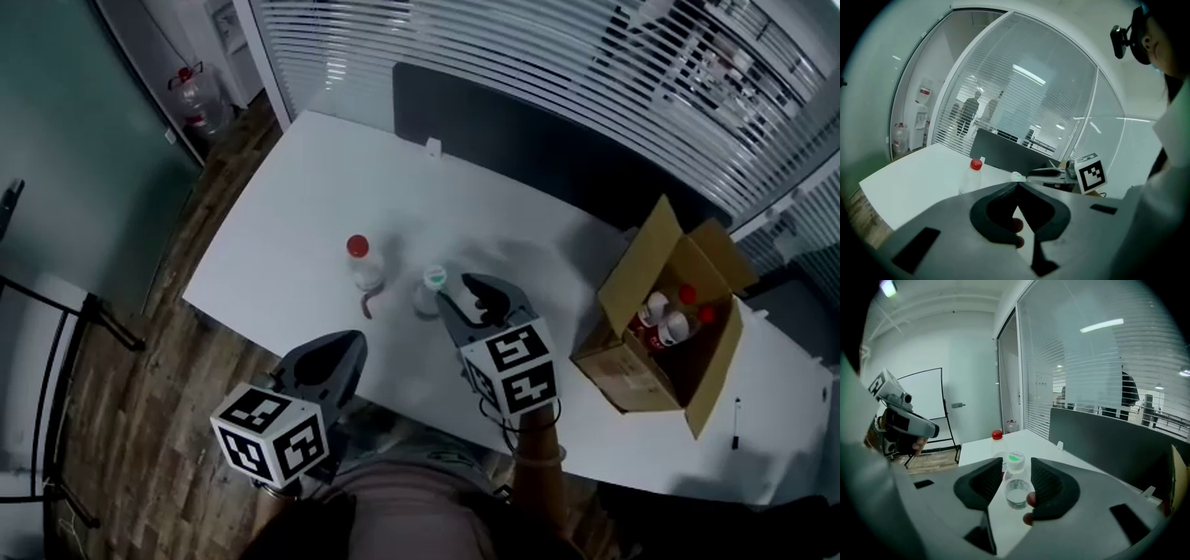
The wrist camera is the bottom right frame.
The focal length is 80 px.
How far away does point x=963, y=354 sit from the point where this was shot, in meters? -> Roughly 1.116 m.
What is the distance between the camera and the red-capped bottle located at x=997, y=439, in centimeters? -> Somewhere near 23.4 cm.
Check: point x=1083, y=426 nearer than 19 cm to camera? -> No
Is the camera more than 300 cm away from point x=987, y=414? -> No
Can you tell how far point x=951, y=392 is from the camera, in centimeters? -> 118.1 cm.
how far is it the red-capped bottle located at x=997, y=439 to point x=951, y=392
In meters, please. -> roughly 1.501 m
